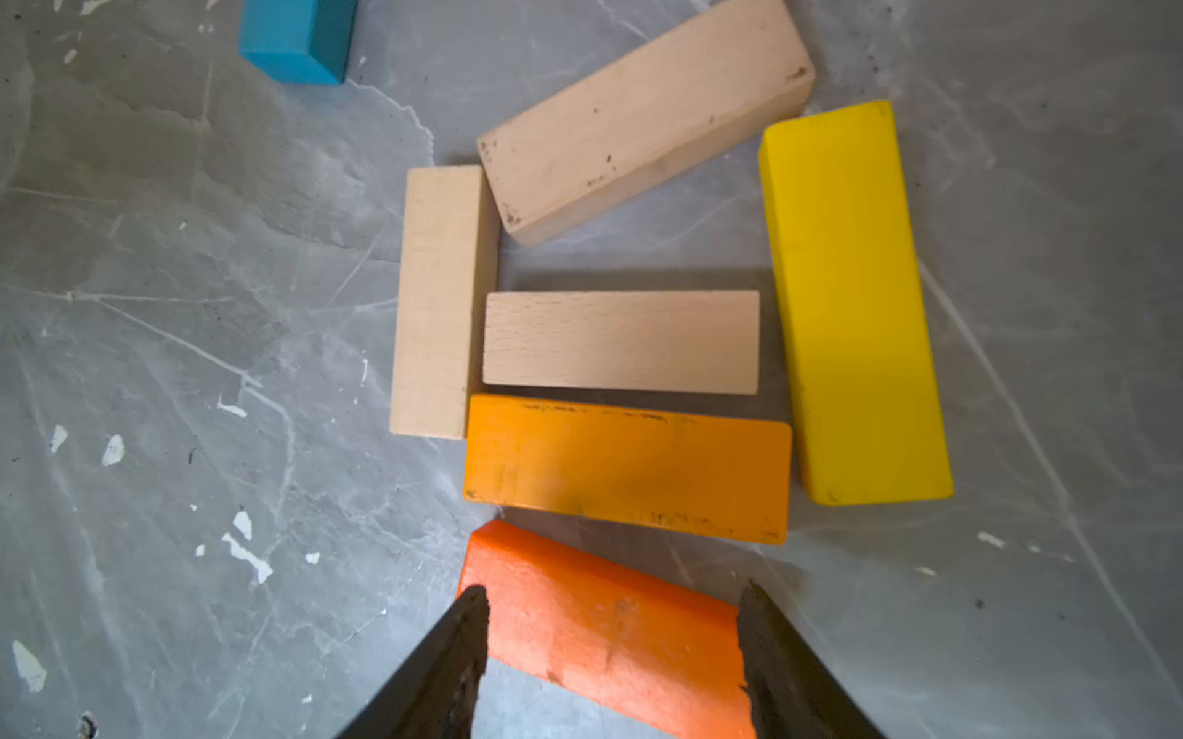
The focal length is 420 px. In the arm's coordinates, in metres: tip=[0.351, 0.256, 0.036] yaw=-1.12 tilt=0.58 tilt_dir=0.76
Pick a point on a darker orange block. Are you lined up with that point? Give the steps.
Darker orange block: at (608, 627)
Spot straight below the gripper: (617, 584)
Gap right in the picture ≈ -0.001 m
Gap up in the picture ≈ -0.009 m
Picture right, in the arm's axes = (cos(yaw), sin(yaw)) = (cos(-1.12), sin(-1.12)) = (0.436, -0.900)
Picture up, in the arm's axes = (-sin(yaw), cos(yaw)) = (0.900, 0.436)
Move = gap right × picture right + gap up × picture up = -0.001 × (0.436, -0.900) + (-0.009) × (0.900, 0.436) = (-0.009, -0.003) m
New position = tip + move = (0.351, 0.256) + (-0.009, -0.003) = (0.342, 0.253) m
Length of the move = √((-0.009)² + (-0.003)²) = 0.009 m
Lined up (within 0.02 m)? 0.009 < 0.02, so yes
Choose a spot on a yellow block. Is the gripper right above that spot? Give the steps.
Yellow block: at (851, 301)
Spot straight below the gripper: (617, 584)
Gap right in the picture ≈ 0.058 m
Gap up in the picture ≈ 0.069 m
Picture right, in the arm's axes = (cos(yaw), sin(yaw)) = (cos(-1.12), sin(-1.12)) = (0.436, -0.900)
Picture up, in the arm's axes = (-sin(yaw), cos(yaw)) = (0.900, 0.436)
Move = gap right × picture right + gap up × picture up = 0.058 × (0.436, -0.900) + 0.069 × (0.900, 0.436) = (0.087, -0.022) m
New position = tip + move = (0.351, 0.256) + (0.087, -0.022) = (0.438, 0.234) m
Length of the move = √(0.087² + (-0.022)²) = 0.090 m
Lined up (within 0.02 m)? 0.090 ≥ 0.02, so no
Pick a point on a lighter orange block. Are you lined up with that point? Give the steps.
Lighter orange block: at (628, 469)
Spot straight below the gripper: (617, 584)
Gap right in the picture ≈ 0.002 m
Gap up in the picture ≈ 0.028 m
Picture right, in the arm's axes = (cos(yaw), sin(yaw)) = (cos(-1.12), sin(-1.12)) = (0.436, -0.900)
Picture up, in the arm's axes = (-sin(yaw), cos(yaw)) = (0.900, 0.436)
Move = gap right × picture right + gap up × picture up = 0.002 × (0.436, -0.900) + 0.028 × (0.900, 0.436) = (0.026, 0.010) m
New position = tip + move = (0.351, 0.256) + (0.026, 0.010) = (0.377, 0.266) m
Length of the move = √(0.026² + 0.010²) = 0.028 m
Lined up (within 0.02 m)? 0.028 ≥ 0.02, so no
